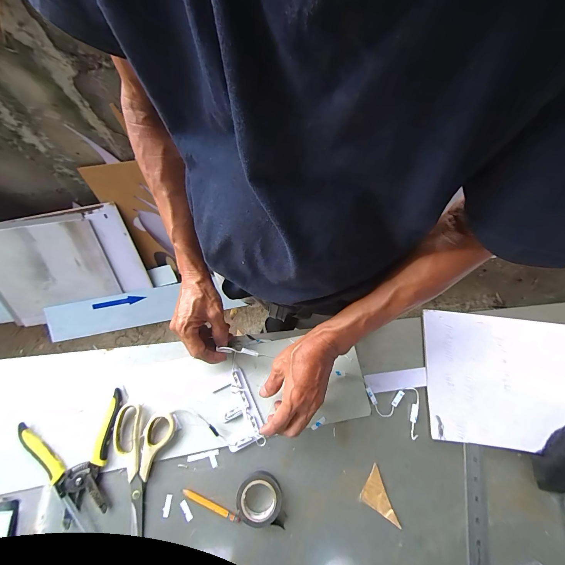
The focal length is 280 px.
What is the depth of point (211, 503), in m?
0.39
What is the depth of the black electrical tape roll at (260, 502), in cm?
39.2
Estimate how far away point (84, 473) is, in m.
0.40
